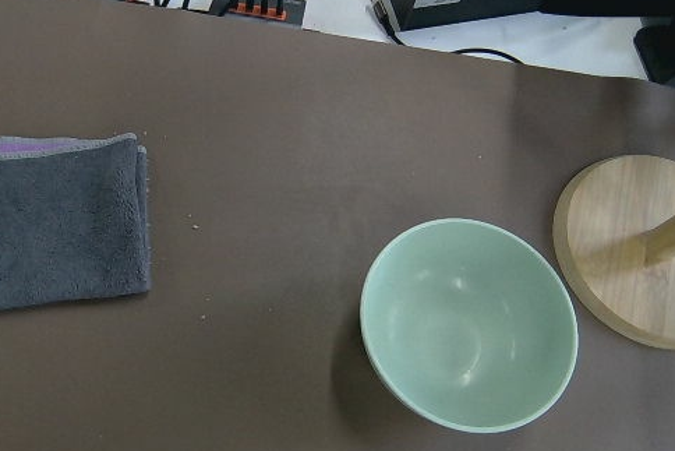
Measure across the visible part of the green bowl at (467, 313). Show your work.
Actual span ≈ 13.3 cm
Edge pixels: (388, 245), (549, 407)
Span in the image = √((549 − 388)² + (407 − 245)²) = 228 px
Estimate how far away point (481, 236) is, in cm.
42.3
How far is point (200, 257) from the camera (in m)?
0.46
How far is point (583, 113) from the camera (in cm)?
52.3
